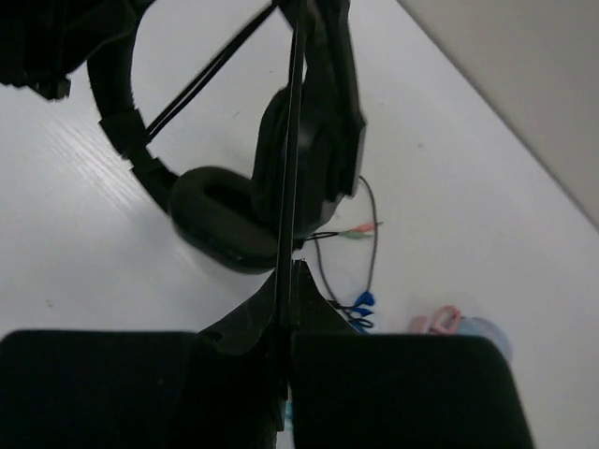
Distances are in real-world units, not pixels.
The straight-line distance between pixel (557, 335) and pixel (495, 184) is 252 millimetres.
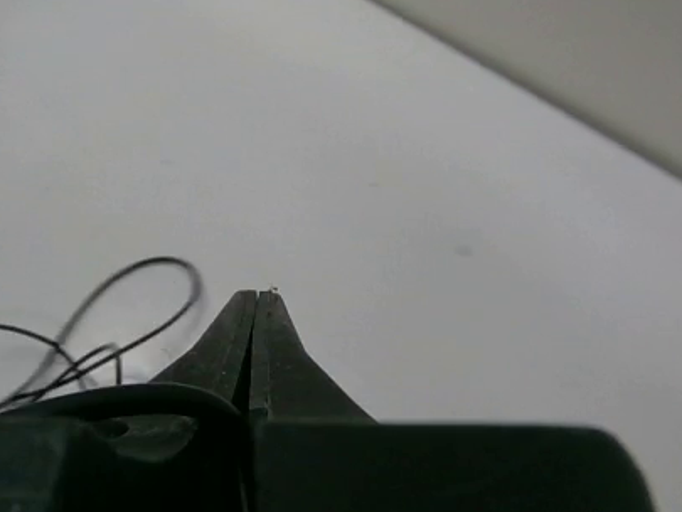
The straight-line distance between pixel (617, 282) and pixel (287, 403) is 402 millimetres.
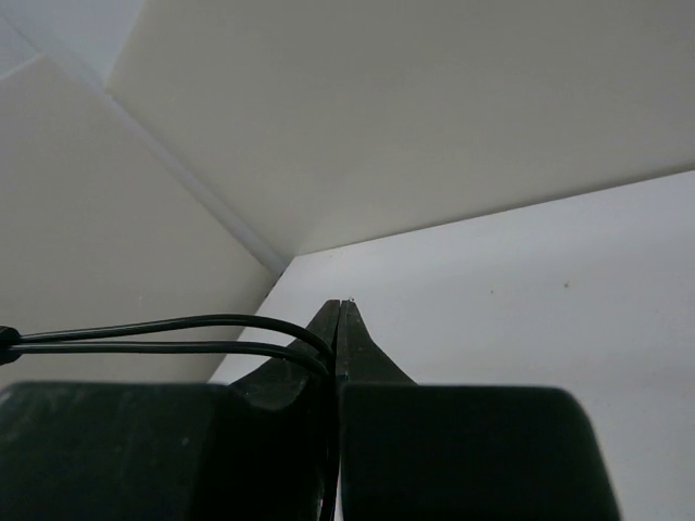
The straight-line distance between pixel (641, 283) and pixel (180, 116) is 697 millimetres.
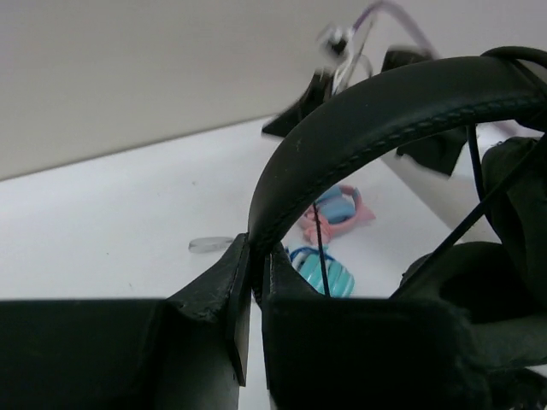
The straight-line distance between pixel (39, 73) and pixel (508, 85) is 652 millimetres.
